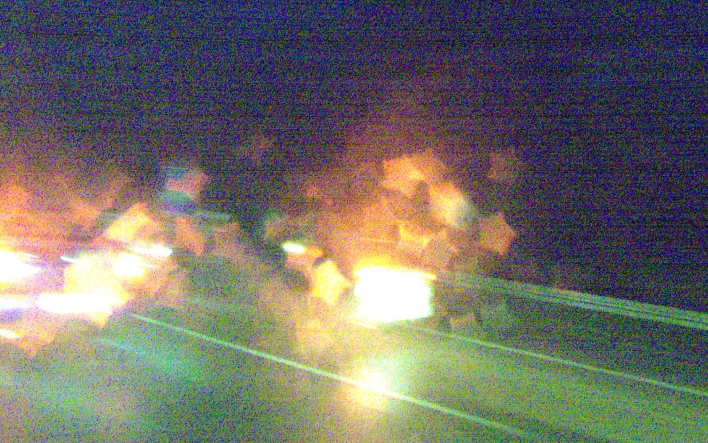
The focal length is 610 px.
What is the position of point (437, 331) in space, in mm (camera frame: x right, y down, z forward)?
(1029, 1296, 7392)

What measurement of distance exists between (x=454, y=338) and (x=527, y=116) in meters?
26.9

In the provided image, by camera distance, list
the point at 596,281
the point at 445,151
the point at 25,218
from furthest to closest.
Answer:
the point at 445,151 > the point at 596,281 > the point at 25,218

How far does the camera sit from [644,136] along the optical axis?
16.9 meters

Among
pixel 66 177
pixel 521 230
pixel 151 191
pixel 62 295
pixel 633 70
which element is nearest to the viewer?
pixel 633 70

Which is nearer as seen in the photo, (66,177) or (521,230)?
(521,230)

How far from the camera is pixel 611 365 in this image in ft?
27.3

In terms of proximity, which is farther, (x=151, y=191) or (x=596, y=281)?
(x=151, y=191)

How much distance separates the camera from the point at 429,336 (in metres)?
7.48

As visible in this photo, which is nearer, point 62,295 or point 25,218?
point 62,295

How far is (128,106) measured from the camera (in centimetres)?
3616

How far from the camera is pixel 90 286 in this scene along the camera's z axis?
4.53 meters

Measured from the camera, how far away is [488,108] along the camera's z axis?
20.4 m

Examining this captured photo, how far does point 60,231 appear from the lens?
477 cm

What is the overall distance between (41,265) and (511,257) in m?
15.7

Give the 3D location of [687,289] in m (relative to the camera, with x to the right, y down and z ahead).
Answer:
(8.86, 1.72, 15.54)

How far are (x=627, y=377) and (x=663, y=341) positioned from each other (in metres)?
5.38

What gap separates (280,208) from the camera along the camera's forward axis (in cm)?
2779

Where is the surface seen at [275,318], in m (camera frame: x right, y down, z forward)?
(-1.12, 1.35, 8.93)

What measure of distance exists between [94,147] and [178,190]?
1982 centimetres

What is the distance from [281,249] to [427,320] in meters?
2.38

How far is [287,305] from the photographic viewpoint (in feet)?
27.5

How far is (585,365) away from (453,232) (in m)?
13.5
